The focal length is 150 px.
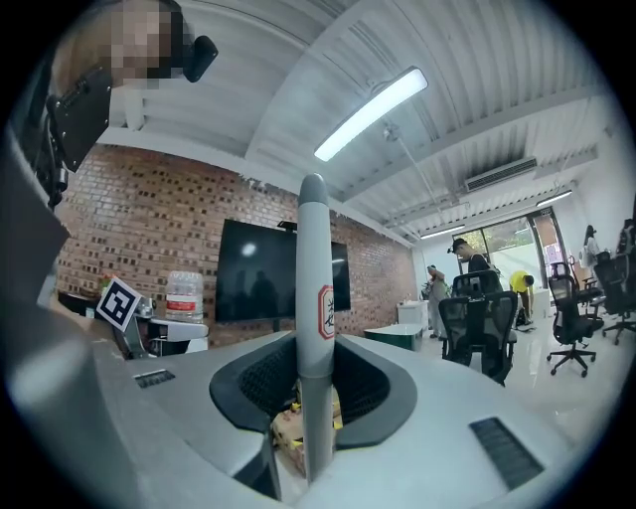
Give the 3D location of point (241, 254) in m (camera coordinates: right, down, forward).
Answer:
(-0.554, 0.018, 1.057)

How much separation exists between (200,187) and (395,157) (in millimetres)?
2592

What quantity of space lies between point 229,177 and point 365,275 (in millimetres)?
2616

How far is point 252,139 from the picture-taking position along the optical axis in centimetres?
142.4

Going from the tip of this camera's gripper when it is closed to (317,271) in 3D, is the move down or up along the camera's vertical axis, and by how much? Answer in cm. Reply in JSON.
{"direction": "up", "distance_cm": 4.3}

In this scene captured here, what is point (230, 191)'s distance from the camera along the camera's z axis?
148.1 centimetres

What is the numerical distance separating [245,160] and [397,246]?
166.75 inches

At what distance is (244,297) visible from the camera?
100.8 centimetres

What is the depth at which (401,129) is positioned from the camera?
1438 mm

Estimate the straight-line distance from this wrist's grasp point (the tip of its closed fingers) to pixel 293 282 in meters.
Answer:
1.20

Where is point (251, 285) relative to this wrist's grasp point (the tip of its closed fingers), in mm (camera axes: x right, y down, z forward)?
(-472, 195, 950)

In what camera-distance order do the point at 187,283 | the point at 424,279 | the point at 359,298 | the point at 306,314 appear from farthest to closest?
the point at 424,279 > the point at 359,298 > the point at 187,283 > the point at 306,314

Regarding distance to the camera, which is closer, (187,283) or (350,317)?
(187,283)

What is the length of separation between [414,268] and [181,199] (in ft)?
19.78

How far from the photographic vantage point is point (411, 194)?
269.9 centimetres

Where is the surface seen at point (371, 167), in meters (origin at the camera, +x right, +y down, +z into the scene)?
(0.876, -1.359, 2.137)

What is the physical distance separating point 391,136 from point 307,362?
6.060ft

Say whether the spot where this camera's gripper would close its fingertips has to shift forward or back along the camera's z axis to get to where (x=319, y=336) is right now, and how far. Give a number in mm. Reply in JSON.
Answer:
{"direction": "back", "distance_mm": 32}

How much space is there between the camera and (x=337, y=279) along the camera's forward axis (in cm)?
156.5

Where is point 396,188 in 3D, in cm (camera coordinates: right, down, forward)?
(154.1, -124.2, 258.2)

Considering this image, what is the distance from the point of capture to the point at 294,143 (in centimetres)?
175.1

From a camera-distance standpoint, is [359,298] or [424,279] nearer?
[359,298]

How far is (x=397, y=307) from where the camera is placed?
3.33 meters

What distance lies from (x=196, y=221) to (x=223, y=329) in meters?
1.06

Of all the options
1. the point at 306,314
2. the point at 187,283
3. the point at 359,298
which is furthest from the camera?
the point at 359,298

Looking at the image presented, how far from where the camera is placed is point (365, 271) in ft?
8.91
